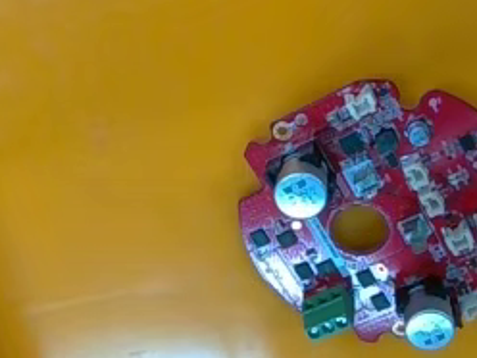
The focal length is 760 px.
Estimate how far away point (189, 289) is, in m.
0.259
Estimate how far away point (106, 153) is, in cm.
24.0
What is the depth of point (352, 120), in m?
0.228
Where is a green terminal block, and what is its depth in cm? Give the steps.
Location: (333, 308)
Endpoints: (304, 319), (352, 305)
Size in pixels = √((352 - 304)² + (319 - 305)²) = 50 px
Physical size ≈ 1.6 cm
Distance from the camera = focal length · physical size / size in pixels = 760 · 1.6 / 50 = 24.3 cm
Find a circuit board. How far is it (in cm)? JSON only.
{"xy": [445, 189], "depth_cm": 23.6}
